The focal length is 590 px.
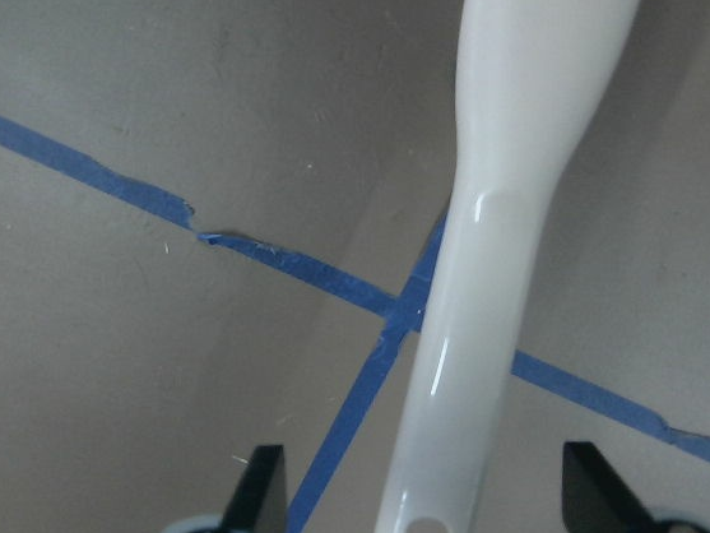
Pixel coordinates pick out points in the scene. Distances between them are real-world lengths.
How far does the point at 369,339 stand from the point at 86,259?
0.11 meters

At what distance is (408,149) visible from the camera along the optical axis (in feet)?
0.63

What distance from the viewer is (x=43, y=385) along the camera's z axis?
24.4 centimetres

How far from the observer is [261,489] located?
4.88 inches

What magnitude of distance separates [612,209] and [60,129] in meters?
0.19

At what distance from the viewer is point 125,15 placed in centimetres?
18.8

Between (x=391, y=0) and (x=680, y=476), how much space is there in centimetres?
20.5

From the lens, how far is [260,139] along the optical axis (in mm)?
197

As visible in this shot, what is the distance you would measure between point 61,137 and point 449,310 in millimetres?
145

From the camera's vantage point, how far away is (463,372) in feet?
0.57

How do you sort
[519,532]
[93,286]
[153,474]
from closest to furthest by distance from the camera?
1. [519,532]
2. [93,286]
3. [153,474]

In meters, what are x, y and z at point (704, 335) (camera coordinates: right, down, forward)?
(0.123, 0.025, 0.203)

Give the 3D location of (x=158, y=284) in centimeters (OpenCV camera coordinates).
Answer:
(-7.2, 0.7, 22.1)

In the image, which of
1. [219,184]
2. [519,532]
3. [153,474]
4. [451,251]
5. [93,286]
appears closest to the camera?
[519,532]

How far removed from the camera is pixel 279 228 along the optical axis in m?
0.21

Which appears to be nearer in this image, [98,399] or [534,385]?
[534,385]

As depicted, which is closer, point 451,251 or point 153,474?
point 451,251

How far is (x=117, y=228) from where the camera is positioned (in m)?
0.21

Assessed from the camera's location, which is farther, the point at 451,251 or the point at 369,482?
the point at 369,482

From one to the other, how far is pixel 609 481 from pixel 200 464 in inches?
6.95

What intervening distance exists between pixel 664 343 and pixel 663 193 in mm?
56

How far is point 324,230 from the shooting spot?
0.675 feet

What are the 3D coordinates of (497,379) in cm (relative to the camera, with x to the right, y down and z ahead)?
(4.4, 3.4, 17.9)
